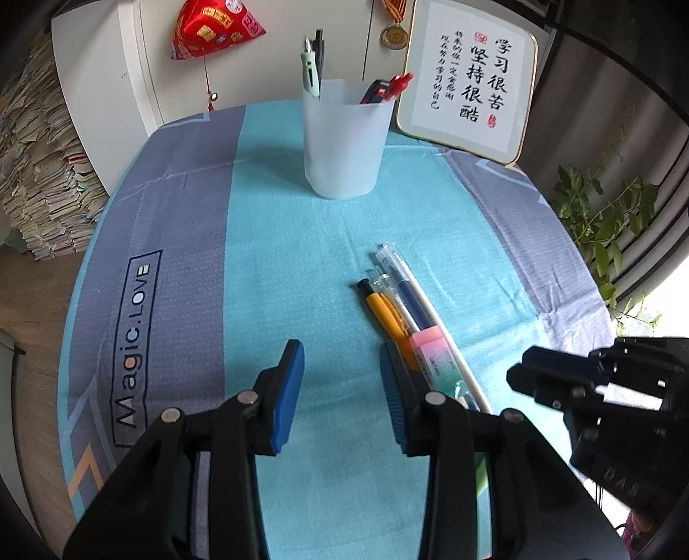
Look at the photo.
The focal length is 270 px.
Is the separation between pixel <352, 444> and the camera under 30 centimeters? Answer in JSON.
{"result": true}

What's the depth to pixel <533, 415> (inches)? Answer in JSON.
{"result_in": 5.7}

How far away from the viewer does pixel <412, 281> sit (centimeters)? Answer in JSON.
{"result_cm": 19.1}

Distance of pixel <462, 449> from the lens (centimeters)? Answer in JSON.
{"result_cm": 5.4}

